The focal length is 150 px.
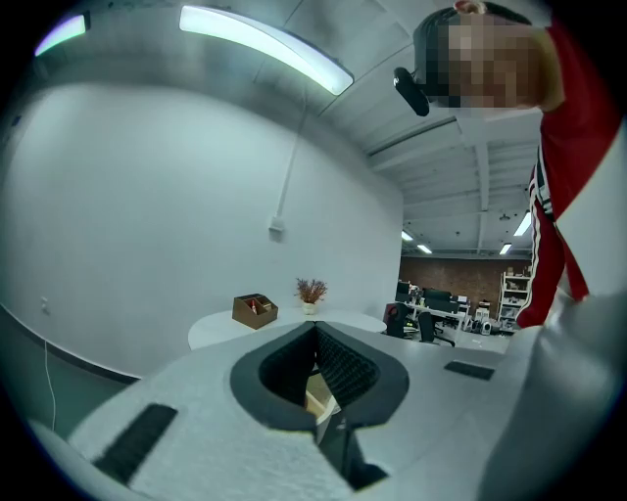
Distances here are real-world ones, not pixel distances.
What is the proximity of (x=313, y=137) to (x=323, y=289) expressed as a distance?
54.60 inches

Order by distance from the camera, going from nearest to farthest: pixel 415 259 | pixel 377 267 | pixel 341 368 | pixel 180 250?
pixel 341 368
pixel 180 250
pixel 377 267
pixel 415 259

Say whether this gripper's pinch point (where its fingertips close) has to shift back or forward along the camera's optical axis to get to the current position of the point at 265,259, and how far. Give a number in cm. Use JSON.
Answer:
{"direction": "forward", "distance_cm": 86.6}

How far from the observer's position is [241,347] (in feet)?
0.225

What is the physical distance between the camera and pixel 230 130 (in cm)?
81.9

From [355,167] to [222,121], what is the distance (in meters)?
1.384

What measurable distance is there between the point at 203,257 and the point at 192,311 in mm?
339

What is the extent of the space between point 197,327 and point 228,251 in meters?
0.477

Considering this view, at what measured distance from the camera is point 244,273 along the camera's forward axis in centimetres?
89.7

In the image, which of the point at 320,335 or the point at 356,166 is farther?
the point at 356,166

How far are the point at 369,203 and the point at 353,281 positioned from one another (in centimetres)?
95.3

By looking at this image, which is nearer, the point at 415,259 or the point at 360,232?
the point at 360,232

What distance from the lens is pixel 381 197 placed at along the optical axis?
1849 millimetres

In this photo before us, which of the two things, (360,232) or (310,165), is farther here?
(360,232)

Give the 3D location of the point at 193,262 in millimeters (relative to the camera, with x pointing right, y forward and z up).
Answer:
(-700, 726, -88)

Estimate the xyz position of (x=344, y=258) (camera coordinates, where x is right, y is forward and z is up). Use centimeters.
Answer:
(30.5, 139.7, -10.7)

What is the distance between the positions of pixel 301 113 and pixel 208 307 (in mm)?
1828

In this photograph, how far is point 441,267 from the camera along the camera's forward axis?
4.327 meters

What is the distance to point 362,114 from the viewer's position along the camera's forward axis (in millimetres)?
1154

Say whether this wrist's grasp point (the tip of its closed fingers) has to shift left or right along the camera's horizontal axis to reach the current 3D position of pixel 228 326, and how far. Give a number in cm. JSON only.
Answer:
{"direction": "left", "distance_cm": 40.0}

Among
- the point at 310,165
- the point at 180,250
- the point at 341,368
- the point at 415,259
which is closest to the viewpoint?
the point at 341,368

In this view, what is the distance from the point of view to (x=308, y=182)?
3.886 ft

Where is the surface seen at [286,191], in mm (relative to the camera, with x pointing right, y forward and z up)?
(-200, 1074, 433)

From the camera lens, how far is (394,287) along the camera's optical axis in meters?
1.997

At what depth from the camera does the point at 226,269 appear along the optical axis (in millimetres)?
835

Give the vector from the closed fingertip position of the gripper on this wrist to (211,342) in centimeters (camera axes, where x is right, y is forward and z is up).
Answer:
(-38.3, 31.4, -29.9)

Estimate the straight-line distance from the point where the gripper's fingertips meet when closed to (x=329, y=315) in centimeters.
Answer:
103.1
